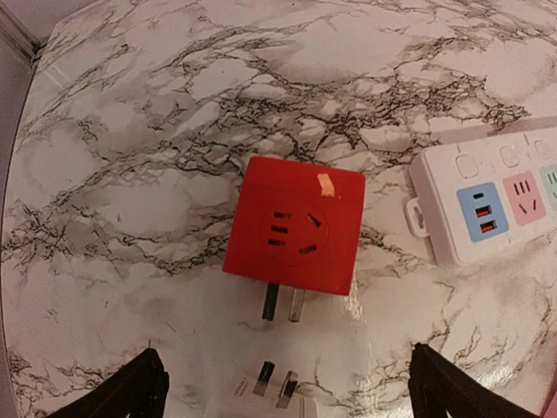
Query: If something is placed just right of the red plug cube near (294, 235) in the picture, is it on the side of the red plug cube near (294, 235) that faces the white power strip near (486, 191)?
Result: yes
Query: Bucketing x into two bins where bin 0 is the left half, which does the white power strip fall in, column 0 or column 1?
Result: column 1
